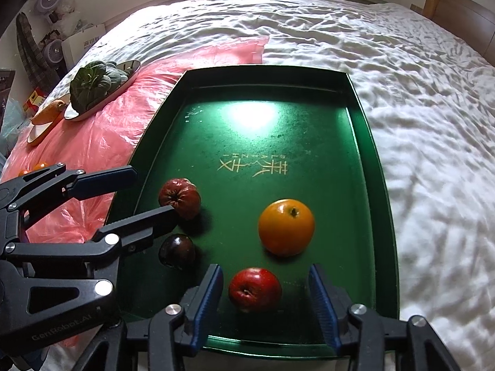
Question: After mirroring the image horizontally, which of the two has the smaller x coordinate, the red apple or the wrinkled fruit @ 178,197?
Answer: The red apple

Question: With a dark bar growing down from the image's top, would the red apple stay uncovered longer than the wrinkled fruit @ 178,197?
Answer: Yes

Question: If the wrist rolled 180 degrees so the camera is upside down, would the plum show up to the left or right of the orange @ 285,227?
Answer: Right

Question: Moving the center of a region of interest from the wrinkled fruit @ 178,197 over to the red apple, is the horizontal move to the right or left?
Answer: Right

